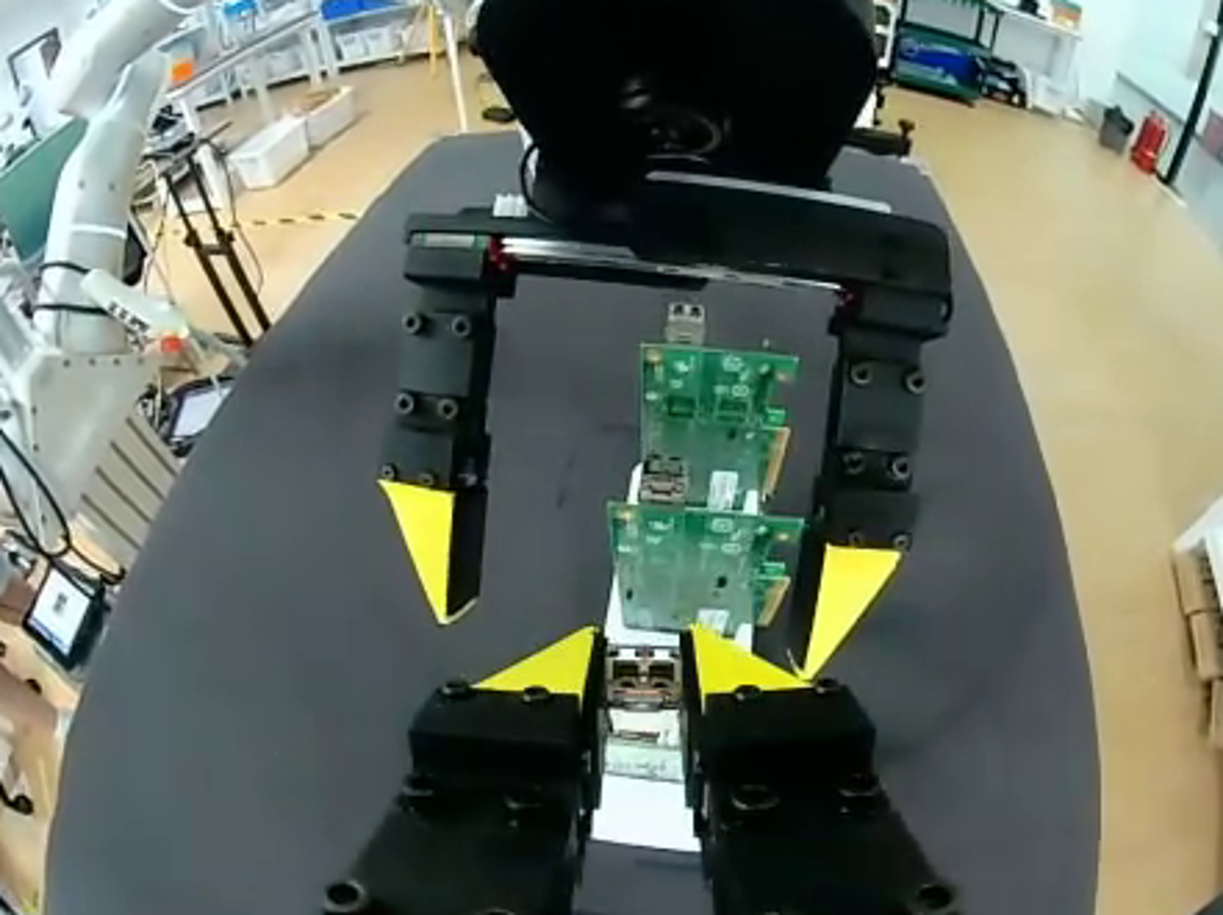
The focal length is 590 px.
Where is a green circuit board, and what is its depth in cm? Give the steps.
Location: (711, 414)
Edges: (641, 422), (787, 434)
Size in pixels = sqrt((787 - 641)**2 + (434 - 422)**2) = 146 px
Actual size ~ 6.8 cm
Distance from the camera = focal length * actual size / size in pixels = 590 * 6.8 / 146 = 27.5 cm
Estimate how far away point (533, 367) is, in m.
0.434
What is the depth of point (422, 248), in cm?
13.4
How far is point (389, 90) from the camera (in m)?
3.173
